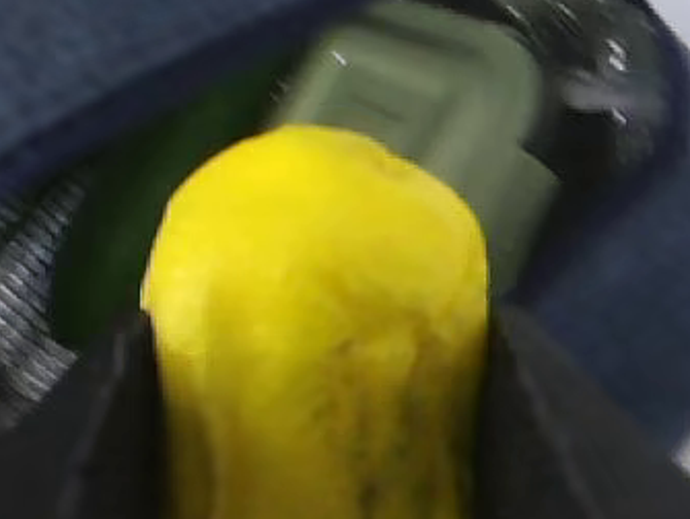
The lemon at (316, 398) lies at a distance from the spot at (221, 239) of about 1.9 centimeters.
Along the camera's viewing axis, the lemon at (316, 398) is 10.4 centimeters out.
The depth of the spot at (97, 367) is 10.1 centimeters.
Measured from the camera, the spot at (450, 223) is 11.3 centimeters away.
